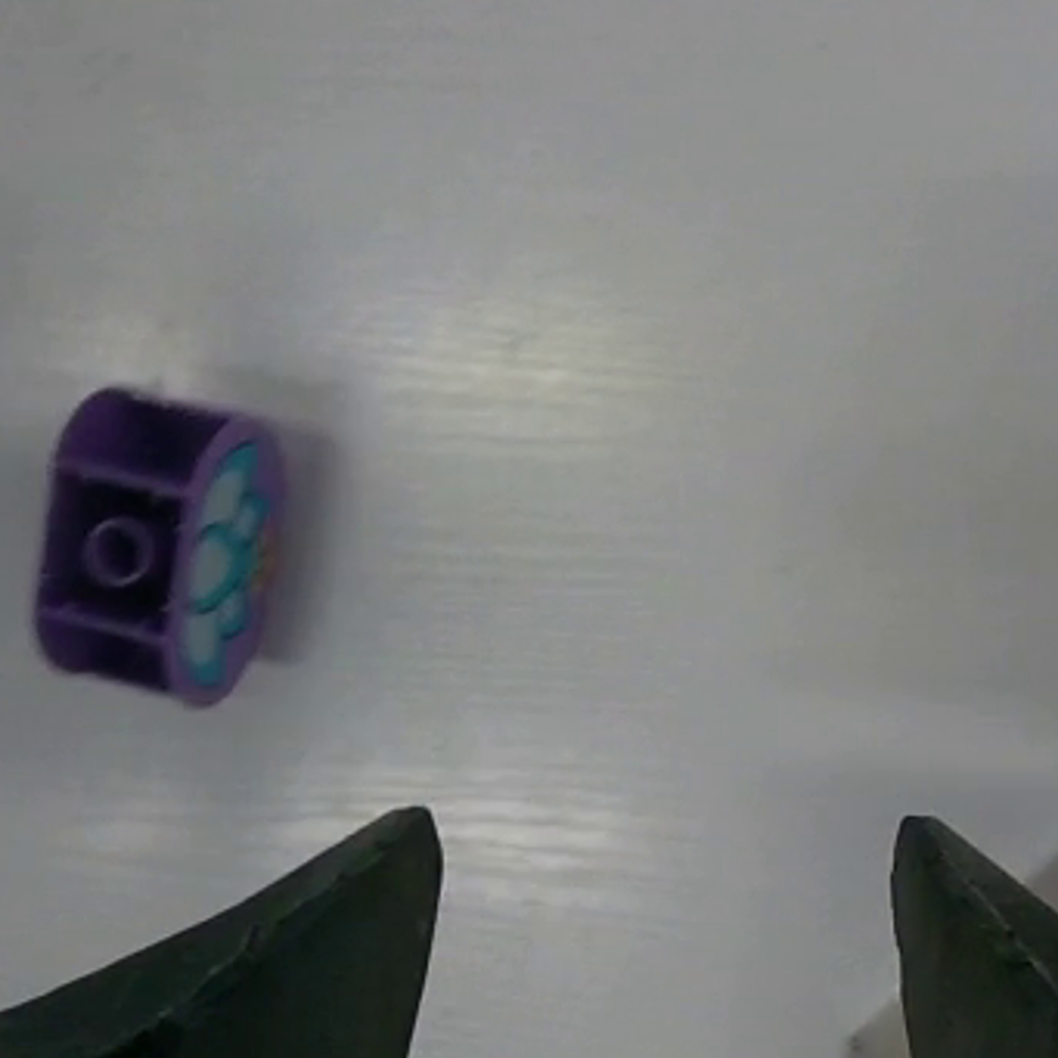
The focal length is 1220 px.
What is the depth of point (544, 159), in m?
0.262
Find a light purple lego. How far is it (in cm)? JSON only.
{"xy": [165, 513], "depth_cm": 25.1}
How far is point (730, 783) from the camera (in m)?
0.277
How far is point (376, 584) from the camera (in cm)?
28.0
